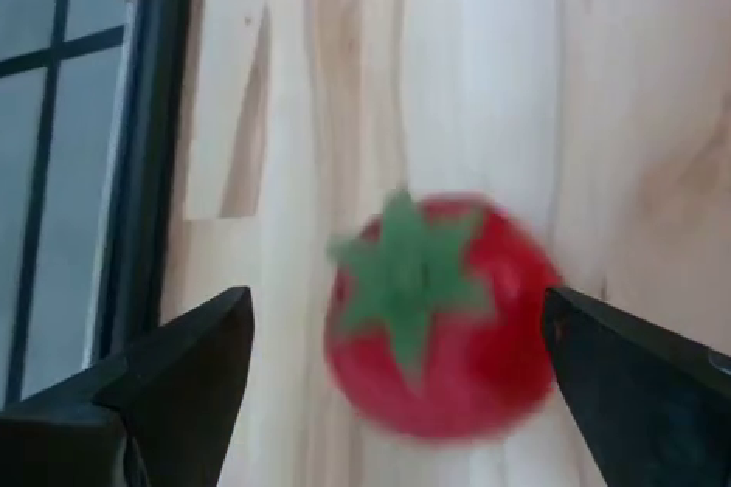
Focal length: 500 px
How much distance separates the camera from the green calyx located at (410, 283), in inches? Roughly is fine. Use a full sentence. Answer: Measured from the camera, the green calyx located at (410, 283) is 5in away.
